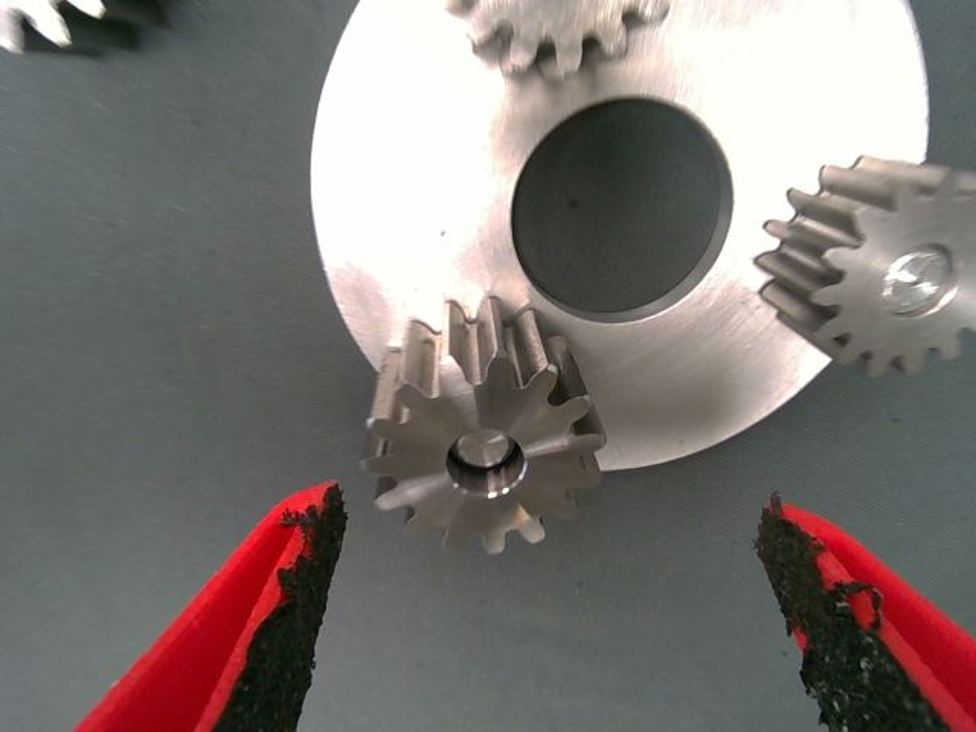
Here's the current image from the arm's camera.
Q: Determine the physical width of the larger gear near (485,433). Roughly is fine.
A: 5 centimetres
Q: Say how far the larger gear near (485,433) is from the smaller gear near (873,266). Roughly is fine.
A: 9 centimetres
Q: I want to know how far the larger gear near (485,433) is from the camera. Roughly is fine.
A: 13 centimetres
